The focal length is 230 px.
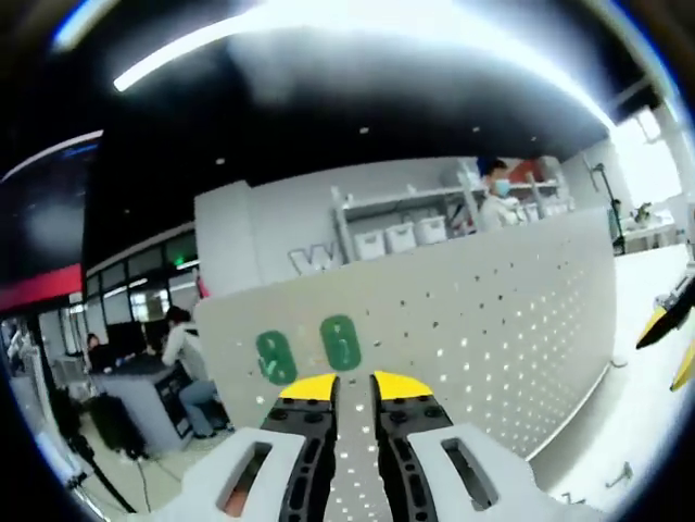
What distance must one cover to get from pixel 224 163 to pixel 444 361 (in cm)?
268.7

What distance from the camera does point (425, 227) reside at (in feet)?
7.108

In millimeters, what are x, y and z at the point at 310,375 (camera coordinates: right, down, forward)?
(-31, 84, 161)

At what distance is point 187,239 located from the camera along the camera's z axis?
298.0cm

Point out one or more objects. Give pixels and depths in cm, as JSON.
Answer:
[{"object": "white perforated mounting plate", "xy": [489, 315], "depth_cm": 18.4}]

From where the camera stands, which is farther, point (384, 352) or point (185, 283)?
point (185, 283)

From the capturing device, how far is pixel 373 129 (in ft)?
7.275

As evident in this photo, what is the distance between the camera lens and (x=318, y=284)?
0.550 ft

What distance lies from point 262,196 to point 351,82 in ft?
5.890

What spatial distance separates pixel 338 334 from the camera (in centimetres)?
16.6

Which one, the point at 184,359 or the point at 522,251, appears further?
the point at 184,359

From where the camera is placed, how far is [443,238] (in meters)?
2.232

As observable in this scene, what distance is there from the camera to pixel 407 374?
170 millimetres

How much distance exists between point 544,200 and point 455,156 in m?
1.872

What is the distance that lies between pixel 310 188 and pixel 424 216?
155.4 cm

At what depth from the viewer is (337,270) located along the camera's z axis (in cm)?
17.0

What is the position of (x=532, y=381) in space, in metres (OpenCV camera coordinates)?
(0.220, 0.140, 0.187)

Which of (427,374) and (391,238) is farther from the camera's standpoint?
(391,238)
